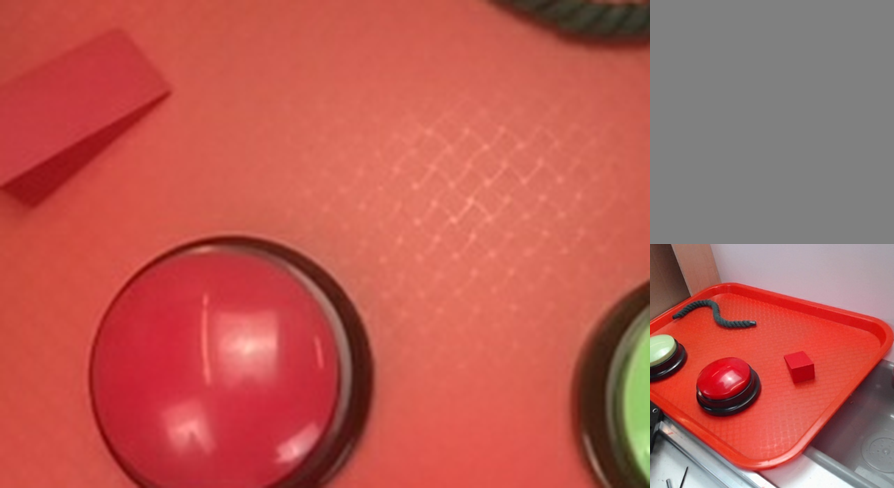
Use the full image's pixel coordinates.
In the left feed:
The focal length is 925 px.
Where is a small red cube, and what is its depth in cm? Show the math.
Pixel: (56, 113)
Opposite edges: (28, 73), (95, 154)
Size in pixels = √((95 - 28)² + (154 - 73)²) = 105 px
Real size ≈ 3.4 cm
Depth = focal length × real size / size in pixels = 925 × 3.4 / 105 = 30.0 cm
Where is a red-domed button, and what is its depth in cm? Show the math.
Pixel: (221, 374)
Opposite edges: (131, 477), (328, 280)
Size in pixels = √((328 - 131)² + (477 - 280)²) = 279 px
Real size ≈ 8.3 cm
Depth = focal length × real size / size in pixels = 925 × 8.3 / 279 = 27.5 cm
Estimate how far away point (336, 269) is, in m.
0.299
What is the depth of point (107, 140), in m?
0.298
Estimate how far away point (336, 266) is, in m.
0.299
